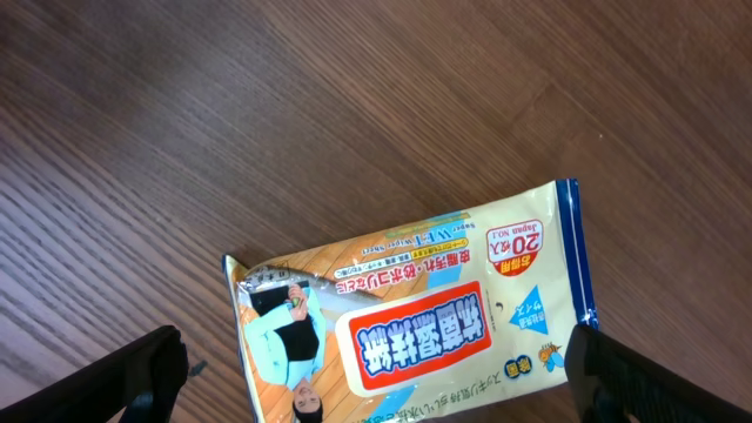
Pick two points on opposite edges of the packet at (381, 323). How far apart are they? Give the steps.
Actual size ≈ 22.4 cm
Edges: (241, 356), (588, 277)
Size in pixels = √((588 − 241)² + (356 − 277)²) = 356 px
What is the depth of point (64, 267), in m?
0.217
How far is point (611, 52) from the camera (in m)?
0.261
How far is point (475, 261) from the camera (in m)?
0.229
